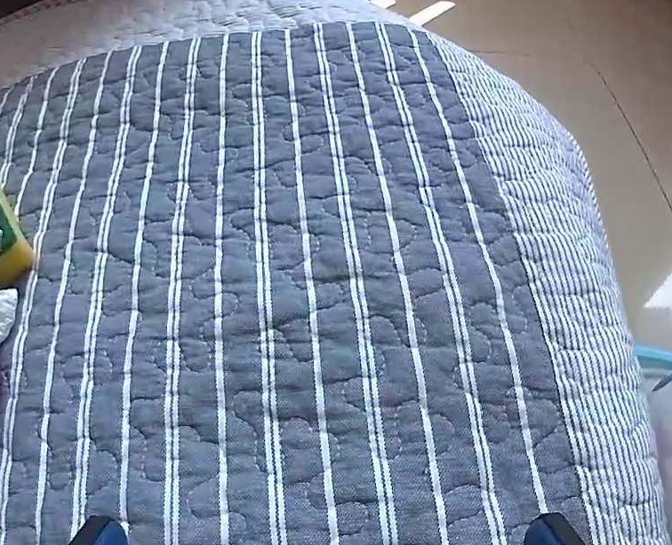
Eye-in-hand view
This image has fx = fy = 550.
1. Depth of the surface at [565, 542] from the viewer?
89 millimetres
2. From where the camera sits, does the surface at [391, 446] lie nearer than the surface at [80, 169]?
Yes
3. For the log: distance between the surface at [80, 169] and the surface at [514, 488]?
293 millimetres
